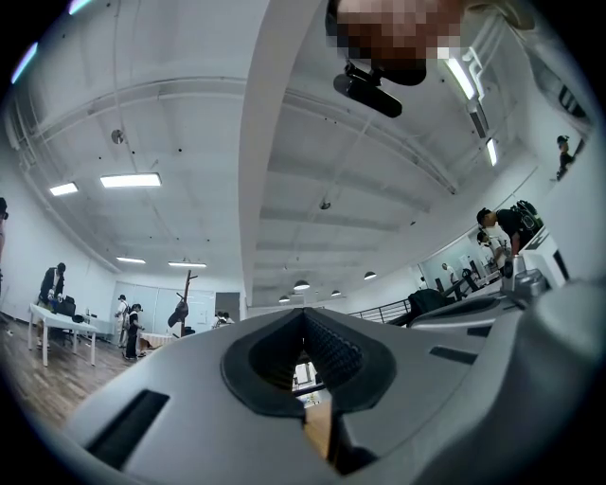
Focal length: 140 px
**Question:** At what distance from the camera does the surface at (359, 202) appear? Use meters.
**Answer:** 3.663 meters.

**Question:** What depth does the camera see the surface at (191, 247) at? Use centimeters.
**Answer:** 423.8 centimeters.

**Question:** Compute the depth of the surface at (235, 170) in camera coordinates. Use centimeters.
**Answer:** 243.2 centimeters.

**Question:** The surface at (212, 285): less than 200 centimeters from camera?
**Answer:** No.

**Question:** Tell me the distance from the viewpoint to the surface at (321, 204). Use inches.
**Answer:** 98.4 inches.

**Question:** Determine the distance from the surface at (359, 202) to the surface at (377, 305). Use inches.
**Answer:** 231.2 inches.

